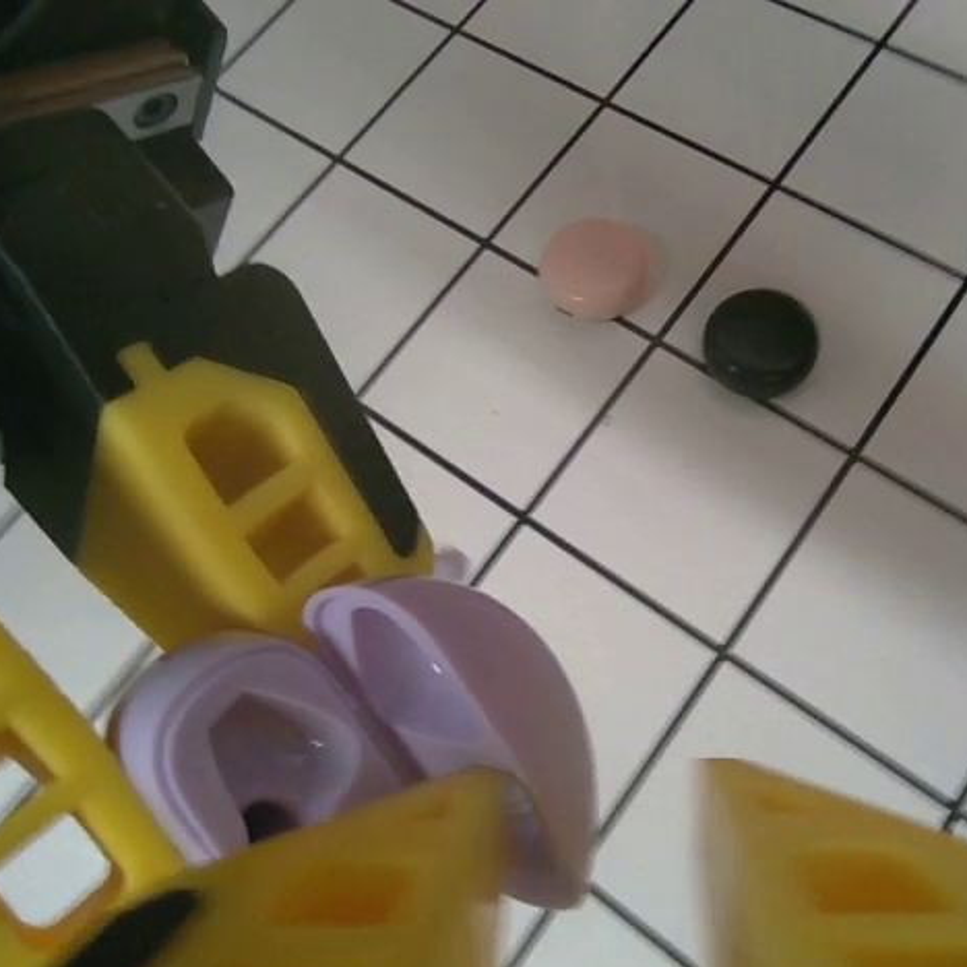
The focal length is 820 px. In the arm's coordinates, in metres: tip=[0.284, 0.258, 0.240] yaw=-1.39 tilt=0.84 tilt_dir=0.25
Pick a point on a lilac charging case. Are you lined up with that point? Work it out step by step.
Lilac charging case: at (232, 755)
Spot straight below the gripper: (600, 805)
Error right in the image: about -0.038 m
Error up in the image: about 0.006 m
Image right, in the arm's axes = (cos(yaw), sin(yaw)) = (cos(-1.39), sin(-1.39)) = (0.180, -0.984)
Image up, in the arm's axes = (-sin(yaw), cos(yaw)) = (0.984, 0.180)
Move = error right * image right + error up * image up = -0.038 * (0.180, -0.984) + 0.006 * (0.984, 0.180) = (-0.001, 0.038) m
Goal = tip + move = (0.284, 0.258) + (-0.001, 0.038) = (0.283, 0.296) m
Length of the move = sqrt((-0.001)^2 + 0.038^2) = 0.038 m
Lined up (within 0.02 m)? 0.038 >= 0.02, so no
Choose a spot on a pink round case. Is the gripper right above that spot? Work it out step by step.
Pink round case: at (596, 269)
Spot straight below the gripper: (600, 805)
Error right in the image: about -0.012 m
Error up in the image: about 0.227 m
Image right, in the arm's axes = (cos(yaw), sin(yaw)) = (cos(-1.39), sin(-1.39)) = (0.180, -0.984)
Image up, in the arm's axes = (-sin(yaw), cos(yaw)) = (0.984, 0.180)
Move = error right * image right + error up * image up = -0.012 * (0.180, -0.984) + 0.227 * (0.984, 0.180) = (0.221, 0.053) m
Goal = tip + move = (0.284, 0.258) + (0.221, 0.053) = (0.505, 0.311) m
Length of the move = sqrt(0.221^2 + 0.053^2) = 0.227 m
Lined up (within 0.02 m)? 0.227 >= 0.02, so no
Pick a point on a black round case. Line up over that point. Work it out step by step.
Black round case: at (761, 341)
Spot straight below the gripper: (600, 805)
Error right in the image: about 0.056 m
Error up in the image: about 0.185 m
Image right, in the arm's axes = (cos(yaw), sin(yaw)) = (cos(-1.39), sin(-1.39)) = (0.180, -0.984)
Image up, in the arm's axes = (-sin(yaw), cos(yaw)) = (0.984, 0.180)
Move = error right * image right + error up * image up = 0.056 * (0.180, -0.984) + 0.185 * (0.984, 0.180) = (0.192, -0.022) m
Goal = tip + move = (0.284, 0.258) + (0.192, -0.022) = (0.476, 0.236) m
Length of the move = sqrt(0.192^2 + (-0.022)^2) = 0.193 m
Lined up before moving (within 0.02 m)? 0.193 >= 0.02, so no
